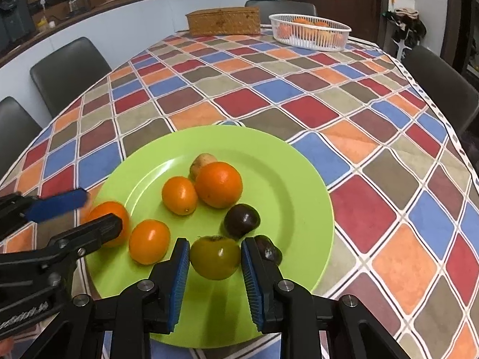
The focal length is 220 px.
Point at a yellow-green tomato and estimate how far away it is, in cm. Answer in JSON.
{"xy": [214, 256], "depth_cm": 10.9}
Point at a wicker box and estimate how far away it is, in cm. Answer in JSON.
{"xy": [236, 20], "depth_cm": 58.7}
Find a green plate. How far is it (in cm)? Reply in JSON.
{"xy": [284, 185], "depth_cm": 19.3}
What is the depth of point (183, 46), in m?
0.592
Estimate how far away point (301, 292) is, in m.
0.069
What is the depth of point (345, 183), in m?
0.200
